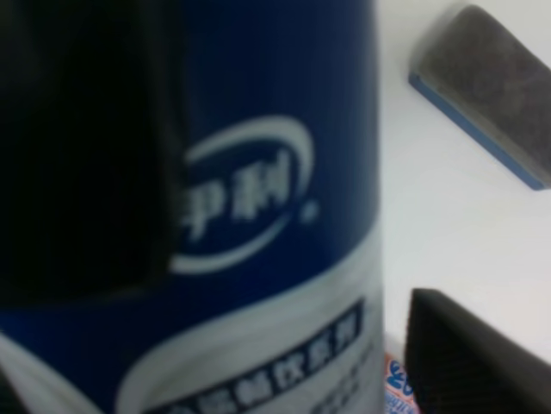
Question: Please tell me the depth of the surface at (533, 97) as seen from the camera. Roughly is fine.
Answer: 12 in

Question: camera to the surface at (452, 247) distance pls
Roughly is fine.
Answer: 13 in

Question: Depth reading at the surface at (426, 115)? Roughly is fine.
Answer: 13 in

